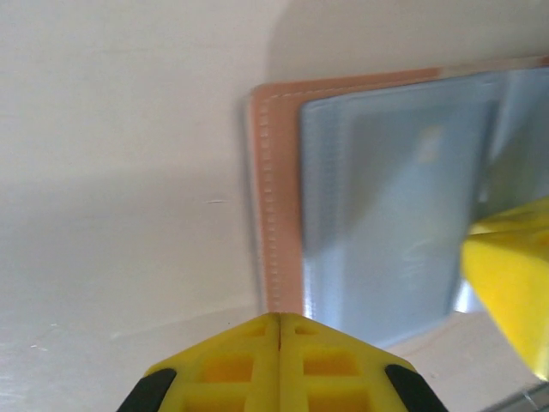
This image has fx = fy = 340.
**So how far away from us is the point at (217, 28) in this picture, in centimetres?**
7.4 cm

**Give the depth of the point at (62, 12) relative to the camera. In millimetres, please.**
64 mm

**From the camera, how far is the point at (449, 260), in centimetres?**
12.9 cm

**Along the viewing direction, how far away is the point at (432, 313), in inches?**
5.6 in

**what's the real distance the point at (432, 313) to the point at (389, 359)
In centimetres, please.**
9.0 cm

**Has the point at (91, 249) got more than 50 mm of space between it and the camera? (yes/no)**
Yes

